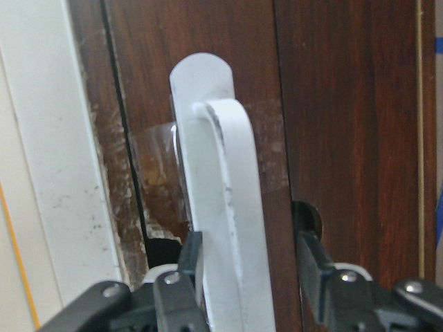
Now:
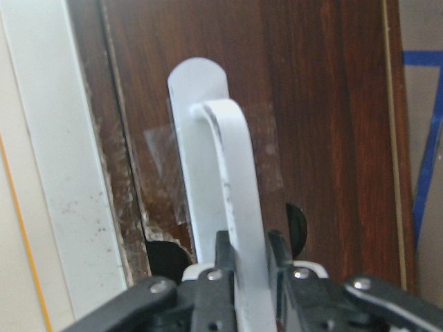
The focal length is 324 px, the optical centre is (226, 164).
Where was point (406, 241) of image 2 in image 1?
[427, 246]
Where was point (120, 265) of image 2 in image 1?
[116, 266]
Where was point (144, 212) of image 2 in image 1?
[144, 210]
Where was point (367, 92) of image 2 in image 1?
[395, 82]
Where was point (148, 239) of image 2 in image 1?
[148, 237]
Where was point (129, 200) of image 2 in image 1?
[128, 195]
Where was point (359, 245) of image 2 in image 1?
[376, 249]
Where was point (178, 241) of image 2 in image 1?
[179, 238]
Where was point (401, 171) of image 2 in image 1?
[426, 170]
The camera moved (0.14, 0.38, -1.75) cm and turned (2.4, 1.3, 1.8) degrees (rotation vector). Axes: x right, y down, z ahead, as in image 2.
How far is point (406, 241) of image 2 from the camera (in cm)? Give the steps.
Same point in image 1: (427, 246)
Lens distortion: small
Corrected for the turn = (427, 246) rotated by (-2.4, -1.3, -1.8) degrees = (422, 253)
Disparity in x = 422 - 406 = 16 px
Pixels from centre = 422 - 226 = 196 px
Depth = (focal length * move right - pixels from centre * move ahead) / disparity = (324 * 0.14 - 196 * (-1.75)) / 16 = (45.36 - (-343)) / 16 = 388.36 / 16 = 24.3 cm
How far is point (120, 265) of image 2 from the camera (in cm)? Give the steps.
Same point in image 1: (116, 266)
Lens distortion: small
Corrected for the turn = (116, 266) rotated by (-2.4, -1.3, -1.8) degrees = (110, 286)
Disparity in y = 286 - 265 = 21 px
Pixels from centre = 286 - 164 = 122 px
Depth = (focal length * move down - pixels from centre * move ahead) / disparity = (324 * 0.38 - 122 * (-1.75)) / 21 = (123.12 - (-213.5)) / 21 = 336.62 / 21 = 16.0 cm
